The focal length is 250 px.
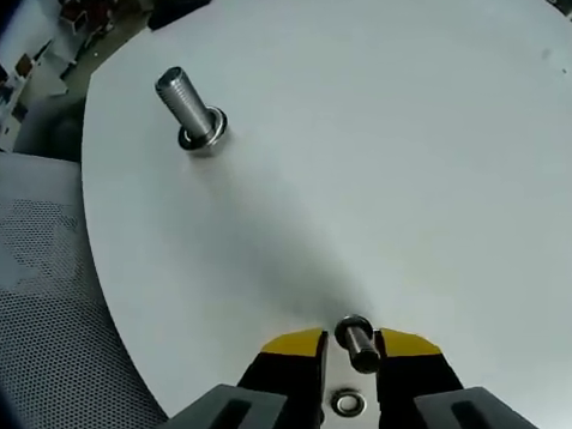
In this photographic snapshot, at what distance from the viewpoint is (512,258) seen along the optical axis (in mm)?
113

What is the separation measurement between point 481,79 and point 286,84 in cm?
17.9

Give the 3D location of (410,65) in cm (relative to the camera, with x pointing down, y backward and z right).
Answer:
(-13.2, -17.2, 10.0)

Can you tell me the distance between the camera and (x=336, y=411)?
0.11m

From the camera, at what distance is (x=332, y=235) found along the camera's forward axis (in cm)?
14.0

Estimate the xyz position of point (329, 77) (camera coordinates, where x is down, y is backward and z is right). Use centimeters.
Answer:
(-10.9, -17.8, 2.9)

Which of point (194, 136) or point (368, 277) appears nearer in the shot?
point (368, 277)

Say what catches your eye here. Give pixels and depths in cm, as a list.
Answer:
- washer [342,330]: 12.1 cm

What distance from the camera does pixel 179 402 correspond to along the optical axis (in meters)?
0.13

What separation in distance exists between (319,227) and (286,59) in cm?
15.3

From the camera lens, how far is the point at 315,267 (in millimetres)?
137

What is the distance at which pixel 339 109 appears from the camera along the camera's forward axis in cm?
16.6

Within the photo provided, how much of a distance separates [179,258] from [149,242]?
3.1cm

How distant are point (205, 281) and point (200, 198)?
5.4 cm

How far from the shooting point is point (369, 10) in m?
0.21

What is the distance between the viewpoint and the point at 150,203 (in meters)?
0.17

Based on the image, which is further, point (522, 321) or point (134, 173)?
point (134, 173)
